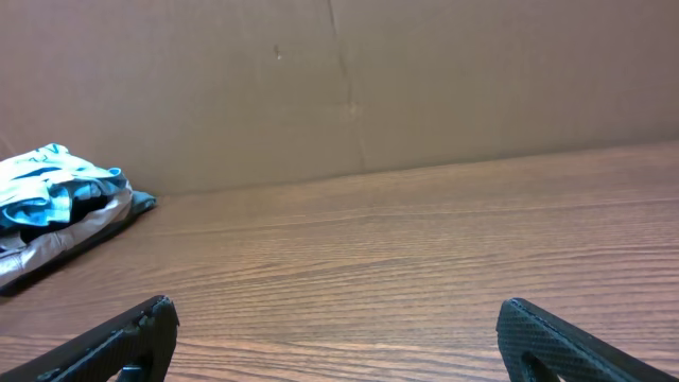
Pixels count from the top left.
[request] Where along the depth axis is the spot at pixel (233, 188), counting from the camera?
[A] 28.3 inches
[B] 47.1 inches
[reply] A
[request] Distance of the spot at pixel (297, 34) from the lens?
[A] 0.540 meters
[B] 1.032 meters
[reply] A
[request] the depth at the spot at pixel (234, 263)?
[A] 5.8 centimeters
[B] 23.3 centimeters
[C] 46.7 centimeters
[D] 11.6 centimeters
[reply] C
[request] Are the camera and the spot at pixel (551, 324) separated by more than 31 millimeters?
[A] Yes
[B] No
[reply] A
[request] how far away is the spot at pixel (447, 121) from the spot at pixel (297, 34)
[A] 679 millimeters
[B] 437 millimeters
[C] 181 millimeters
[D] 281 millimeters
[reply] D
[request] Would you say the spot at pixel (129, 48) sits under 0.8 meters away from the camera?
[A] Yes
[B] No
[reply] A
